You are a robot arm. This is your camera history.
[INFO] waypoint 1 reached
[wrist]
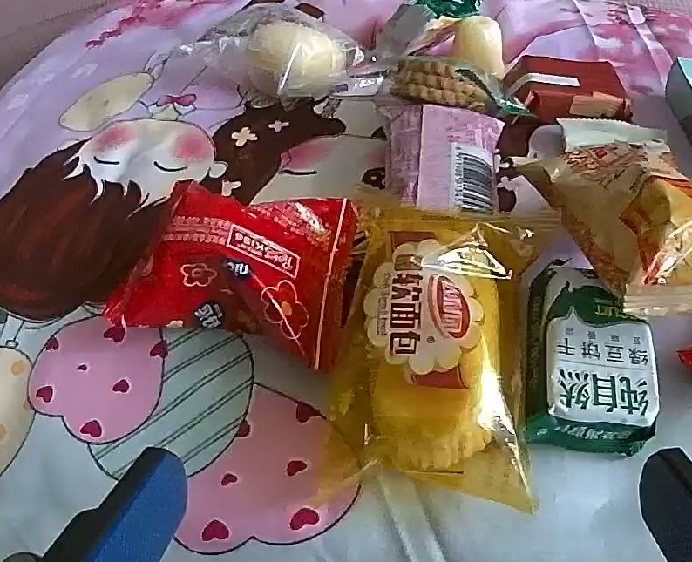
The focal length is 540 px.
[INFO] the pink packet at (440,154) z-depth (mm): 215
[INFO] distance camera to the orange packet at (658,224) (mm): 147
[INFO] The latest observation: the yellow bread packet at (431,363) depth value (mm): 147
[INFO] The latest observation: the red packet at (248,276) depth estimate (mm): 182
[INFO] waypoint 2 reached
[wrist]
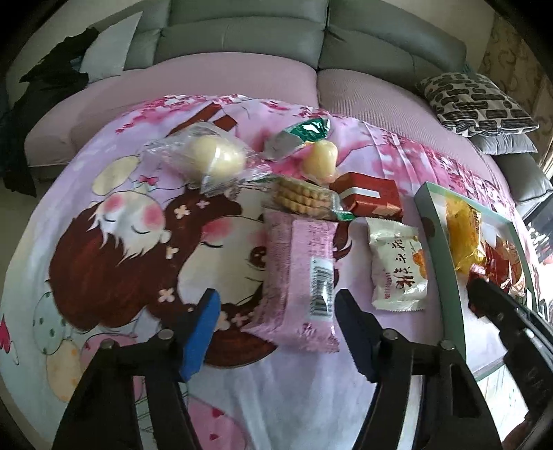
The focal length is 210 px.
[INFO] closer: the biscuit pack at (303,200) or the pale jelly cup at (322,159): biscuit pack
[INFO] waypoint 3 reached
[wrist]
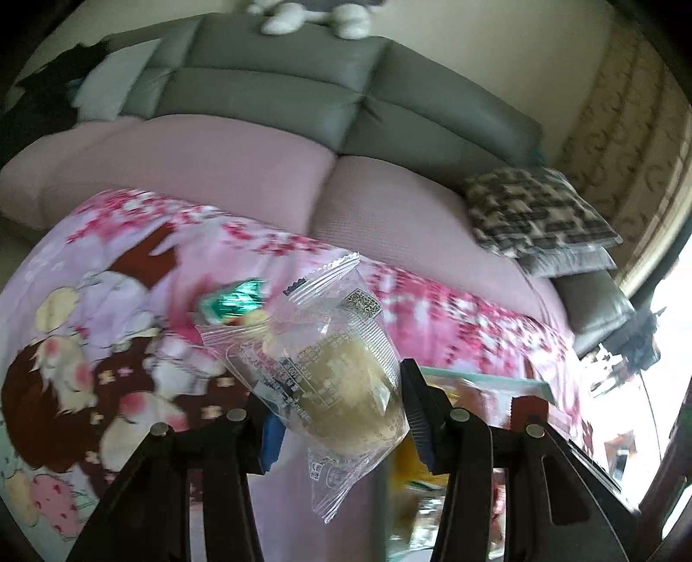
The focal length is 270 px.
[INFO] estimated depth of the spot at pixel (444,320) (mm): 358
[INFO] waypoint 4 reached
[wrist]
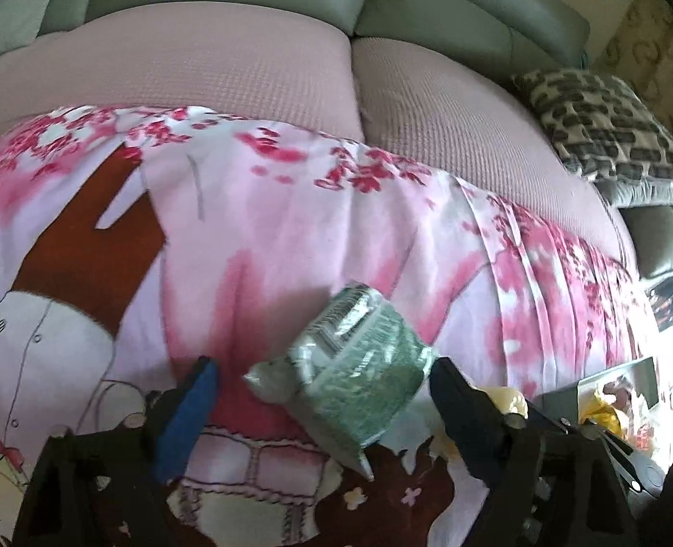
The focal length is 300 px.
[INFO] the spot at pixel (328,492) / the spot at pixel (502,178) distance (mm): 341
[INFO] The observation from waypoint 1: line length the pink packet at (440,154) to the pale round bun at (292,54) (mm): 114
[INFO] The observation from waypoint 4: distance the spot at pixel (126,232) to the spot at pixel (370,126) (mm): 287
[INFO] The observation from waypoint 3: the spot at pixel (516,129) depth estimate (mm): 772
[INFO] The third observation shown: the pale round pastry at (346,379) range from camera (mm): 104
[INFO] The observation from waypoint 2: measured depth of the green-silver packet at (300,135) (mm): 192
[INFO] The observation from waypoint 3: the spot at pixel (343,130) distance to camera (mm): 784
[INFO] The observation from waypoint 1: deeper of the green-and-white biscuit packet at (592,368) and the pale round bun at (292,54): pale round bun
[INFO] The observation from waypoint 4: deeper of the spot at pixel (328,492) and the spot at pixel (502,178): spot at pixel (502,178)
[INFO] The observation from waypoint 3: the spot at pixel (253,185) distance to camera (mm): 454
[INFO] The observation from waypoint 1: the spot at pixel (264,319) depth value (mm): 190
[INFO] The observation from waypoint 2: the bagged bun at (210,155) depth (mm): 165
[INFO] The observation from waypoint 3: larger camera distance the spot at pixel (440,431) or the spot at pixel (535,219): spot at pixel (535,219)
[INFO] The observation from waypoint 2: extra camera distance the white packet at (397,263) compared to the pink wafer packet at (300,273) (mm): 29
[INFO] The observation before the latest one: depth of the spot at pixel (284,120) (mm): 720
